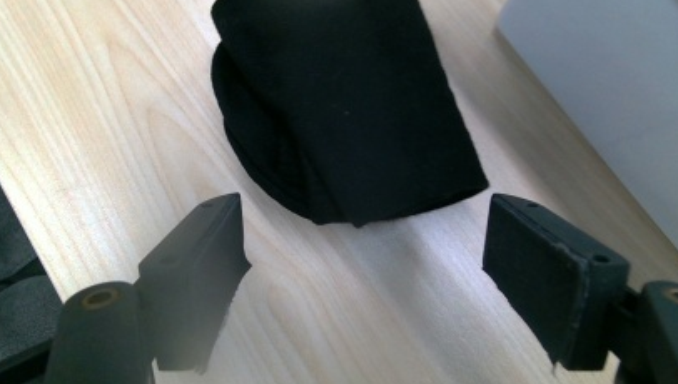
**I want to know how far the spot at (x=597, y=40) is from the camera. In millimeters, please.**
~124 millimeters.

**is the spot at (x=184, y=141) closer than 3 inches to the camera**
No.

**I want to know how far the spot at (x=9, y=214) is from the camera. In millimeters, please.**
~247 millimeters.

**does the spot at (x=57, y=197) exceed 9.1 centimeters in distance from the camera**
Yes.

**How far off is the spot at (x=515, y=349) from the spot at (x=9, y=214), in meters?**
~0.320 meters.

